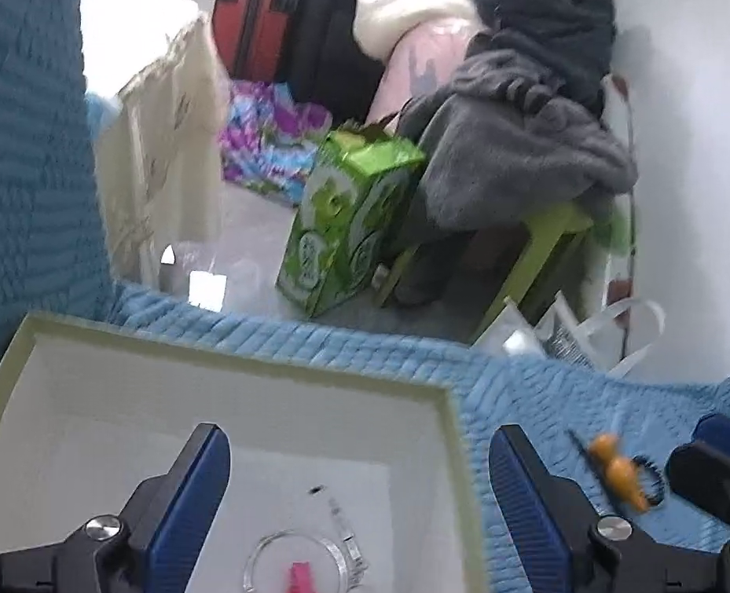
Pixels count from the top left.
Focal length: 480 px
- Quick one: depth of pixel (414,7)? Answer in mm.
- around 979 millimeters
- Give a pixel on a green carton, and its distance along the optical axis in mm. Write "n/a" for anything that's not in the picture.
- (353,241), 890 millimeters
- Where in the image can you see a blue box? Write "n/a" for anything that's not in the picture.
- n/a
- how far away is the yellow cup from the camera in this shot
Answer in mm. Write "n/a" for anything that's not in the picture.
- n/a
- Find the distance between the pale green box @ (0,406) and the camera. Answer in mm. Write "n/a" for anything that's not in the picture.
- around 189 millimeters
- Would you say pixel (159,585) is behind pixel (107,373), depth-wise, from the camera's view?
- no
